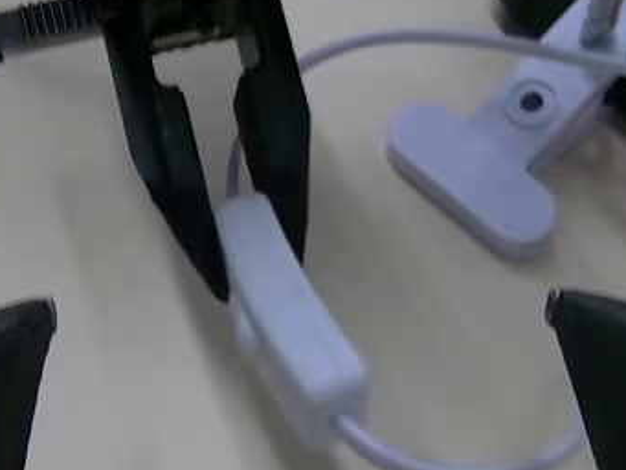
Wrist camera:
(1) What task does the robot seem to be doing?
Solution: Handling an inline cord switch
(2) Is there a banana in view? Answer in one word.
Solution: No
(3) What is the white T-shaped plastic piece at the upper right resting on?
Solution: A pale, cream-coloured surface
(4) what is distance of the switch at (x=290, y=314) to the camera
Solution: Approximately 15 cm
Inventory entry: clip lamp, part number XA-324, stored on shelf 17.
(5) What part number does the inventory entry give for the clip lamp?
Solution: The part number given for the clip lamp is XA-324.
